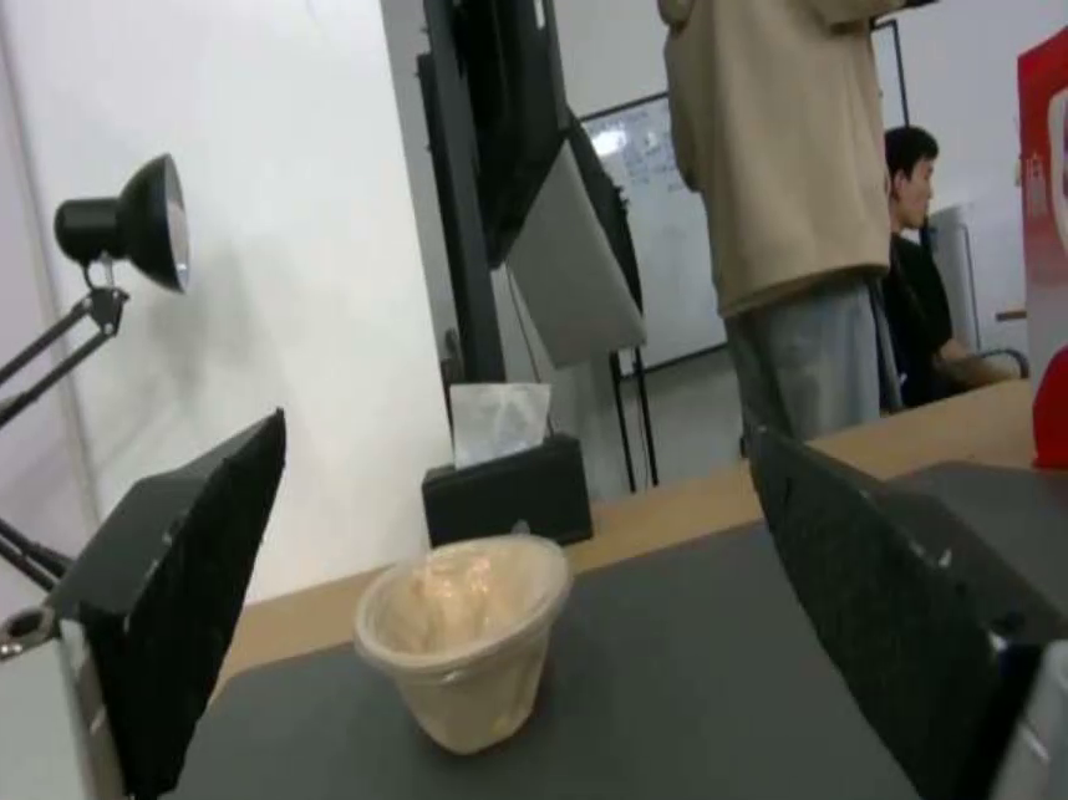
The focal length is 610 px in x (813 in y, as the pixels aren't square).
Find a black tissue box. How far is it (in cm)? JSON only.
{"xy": [534, 487], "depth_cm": 72.8}
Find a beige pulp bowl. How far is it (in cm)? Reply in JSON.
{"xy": [456, 620], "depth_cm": 48.5}
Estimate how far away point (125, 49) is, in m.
0.889
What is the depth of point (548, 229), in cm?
197.0
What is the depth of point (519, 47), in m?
0.846
